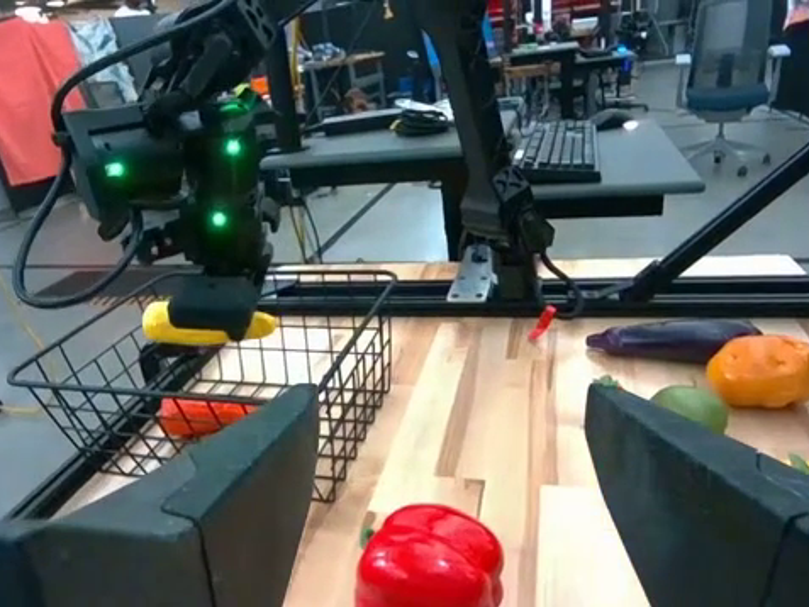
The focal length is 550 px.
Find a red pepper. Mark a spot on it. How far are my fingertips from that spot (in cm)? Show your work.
Where the fingertips would meet: at (456, 406), depth ≈ 11.0 cm
Red pepper: at (431, 553), depth ≈ 30.7 cm
Forward = object depth − fingertip depth = 30.7 − 11.0 = 19.7 cm
Right of the fingertips ≈ 0.5 cm
Down from the fingertips ≈ 11.7 cm
Total distance = √(forward² + right² + down²) = √(19.7² + 0.5² + 11.7²) = 22.9 cm
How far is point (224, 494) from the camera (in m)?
0.065
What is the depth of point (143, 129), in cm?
37.7
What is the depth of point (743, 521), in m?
0.063
